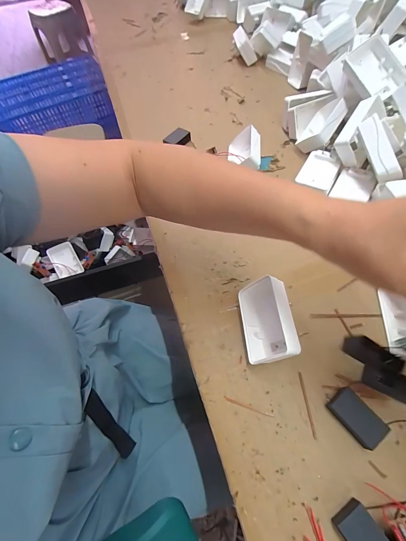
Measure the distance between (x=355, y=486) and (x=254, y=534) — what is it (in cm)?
10.2

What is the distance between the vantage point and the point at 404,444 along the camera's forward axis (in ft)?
0.840

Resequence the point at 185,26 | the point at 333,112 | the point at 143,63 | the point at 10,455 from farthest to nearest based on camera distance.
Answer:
the point at 185,26 → the point at 143,63 → the point at 333,112 → the point at 10,455

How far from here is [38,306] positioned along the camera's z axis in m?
0.204

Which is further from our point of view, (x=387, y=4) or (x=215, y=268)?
(x=387, y=4)

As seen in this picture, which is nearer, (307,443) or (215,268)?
(307,443)

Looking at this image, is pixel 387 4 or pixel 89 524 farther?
pixel 387 4

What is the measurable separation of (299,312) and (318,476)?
0.162 meters

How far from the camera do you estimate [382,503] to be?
23.2 centimetres

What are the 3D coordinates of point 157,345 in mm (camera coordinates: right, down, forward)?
(-84, 138, 479)

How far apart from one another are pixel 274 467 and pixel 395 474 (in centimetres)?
11.2

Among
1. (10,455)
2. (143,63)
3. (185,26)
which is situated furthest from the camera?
(185,26)

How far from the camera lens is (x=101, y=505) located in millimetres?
353

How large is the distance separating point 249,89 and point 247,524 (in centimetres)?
74.7

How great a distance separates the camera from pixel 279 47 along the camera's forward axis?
0.632 meters

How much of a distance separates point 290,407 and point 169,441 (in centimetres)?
24.4

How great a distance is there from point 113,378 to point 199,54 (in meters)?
0.824

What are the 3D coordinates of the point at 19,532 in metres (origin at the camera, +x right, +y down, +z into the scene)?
(-0.128, 0.183, 0.183)

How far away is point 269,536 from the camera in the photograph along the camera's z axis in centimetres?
22.8

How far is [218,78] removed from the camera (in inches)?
24.93

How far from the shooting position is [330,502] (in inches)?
9.36

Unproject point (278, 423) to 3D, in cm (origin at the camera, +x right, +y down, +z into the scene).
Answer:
(7.8, 15.7, 27.0)

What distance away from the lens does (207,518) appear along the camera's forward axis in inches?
32.61
